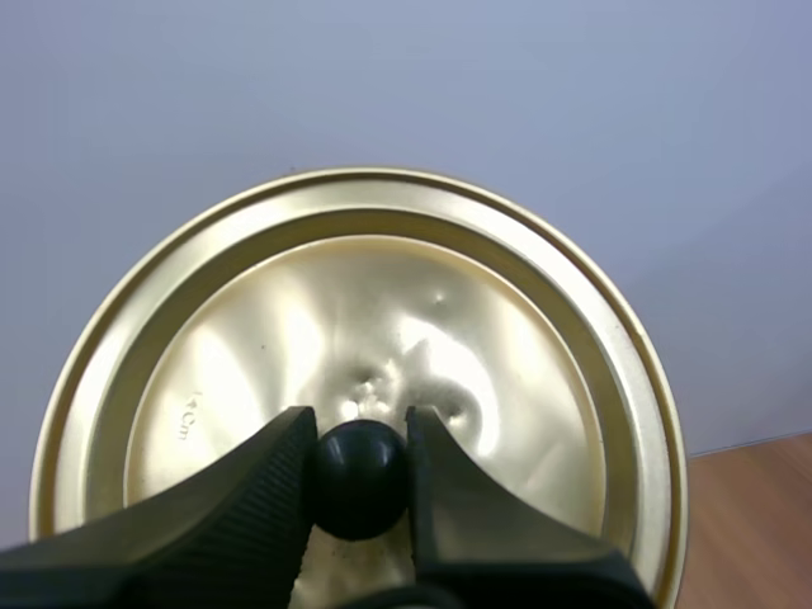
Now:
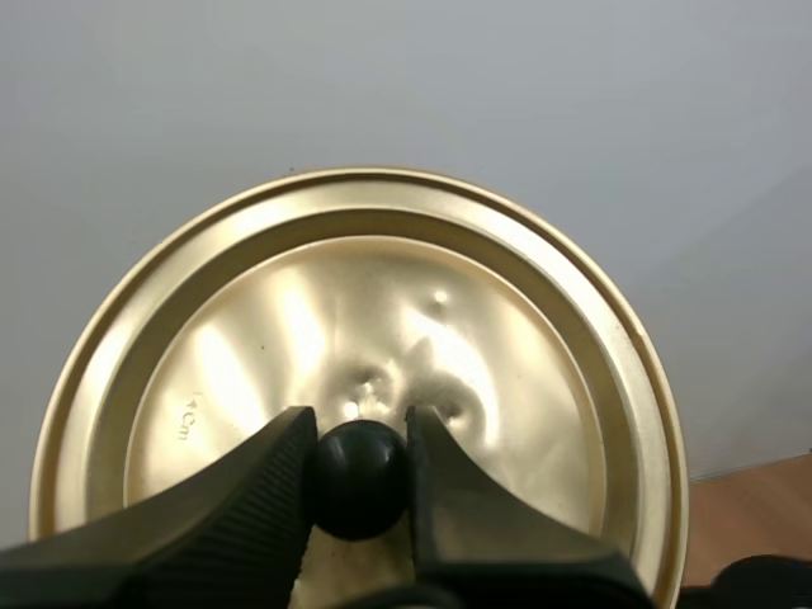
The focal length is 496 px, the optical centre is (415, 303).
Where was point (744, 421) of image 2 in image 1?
[786, 383]
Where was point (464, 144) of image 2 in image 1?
[517, 48]
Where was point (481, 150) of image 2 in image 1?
[536, 57]
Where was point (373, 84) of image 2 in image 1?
out of view
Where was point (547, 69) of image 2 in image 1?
out of view
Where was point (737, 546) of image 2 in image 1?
[771, 512]
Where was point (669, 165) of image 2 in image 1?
[756, 84]
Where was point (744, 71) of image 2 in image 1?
out of view
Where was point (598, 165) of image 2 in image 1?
[673, 82]
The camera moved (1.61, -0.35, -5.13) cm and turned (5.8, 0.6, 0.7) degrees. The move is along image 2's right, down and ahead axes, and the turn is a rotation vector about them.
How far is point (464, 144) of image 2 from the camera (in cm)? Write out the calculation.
Same point in image 1: (517, 48)
Lens distortion: small
With the camera's turn undone = (517, 48) rotated by (-5.8, -0.6, -0.7) degrees = (504, 108)
Shift in x = 504 - 464 = 40 px
Pixels from centre = 504 - 415 = 89 px
Depth = (focal length * move right - pixels from centre * move ahead) / shift = (496 * 1.61 - 89 * (-5.13)) / 40 = (798.56 - (-456.57)) / 40 = 1255.13 / 40 = 31.4 cm
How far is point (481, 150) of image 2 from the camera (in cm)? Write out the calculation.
Same point in image 1: (536, 57)
Lens distortion: small
With the camera's turn undone = (536, 57) rotated by (-5.8, -0.6, -0.7) degrees = (523, 116)
Shift in x = 523 - 481 = 42 px
Pixels from centre = 523 - 415 = 108 px
Depth = (focal length * move right - pixels from centre * move ahead) / shift = (496 * 1.61 - 108 * (-5.13)) / 42 = (798.56 - (-554.04)) / 42 = 1352.6 / 42 = 32.2 cm
